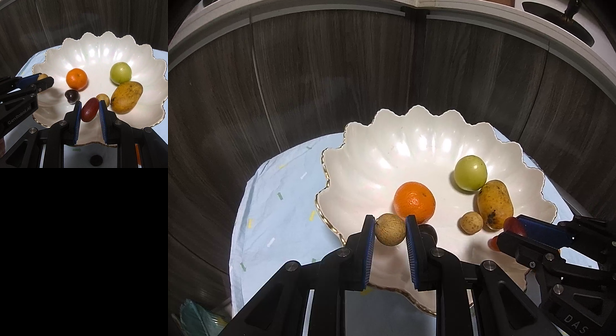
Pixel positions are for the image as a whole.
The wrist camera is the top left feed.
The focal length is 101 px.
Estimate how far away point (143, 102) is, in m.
0.167
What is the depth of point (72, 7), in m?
0.347
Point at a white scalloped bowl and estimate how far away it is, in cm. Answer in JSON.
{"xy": [101, 49], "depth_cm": 27.9}
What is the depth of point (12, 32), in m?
0.312
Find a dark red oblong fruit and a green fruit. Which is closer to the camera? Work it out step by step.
Dark red oblong fruit: at (89, 109), depth ≈ 10.9 cm
Green fruit: at (120, 72), depth ≈ 19.2 cm
Depths: 10.9 < 19.2
Closer to the camera: dark red oblong fruit
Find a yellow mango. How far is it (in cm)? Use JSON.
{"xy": [127, 97], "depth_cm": 15.8}
